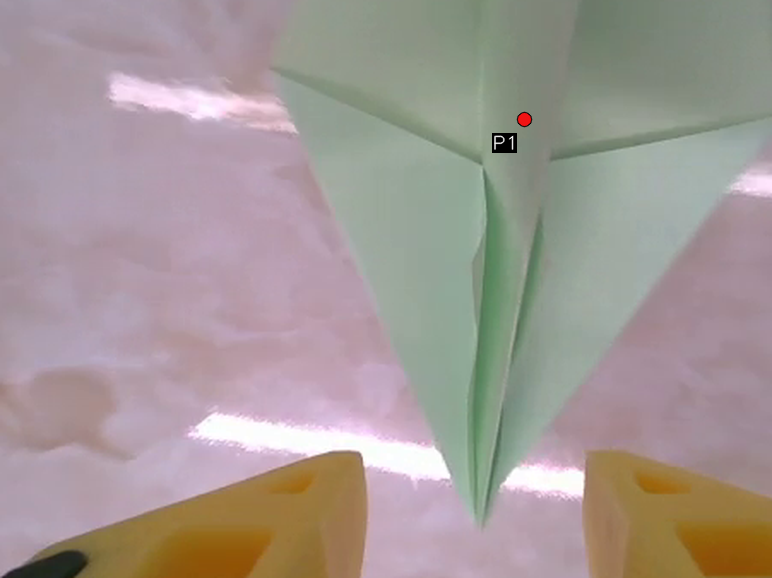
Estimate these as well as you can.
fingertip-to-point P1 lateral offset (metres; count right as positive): 0.01
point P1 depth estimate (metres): 0.16
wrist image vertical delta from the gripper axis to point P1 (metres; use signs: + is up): 0.03
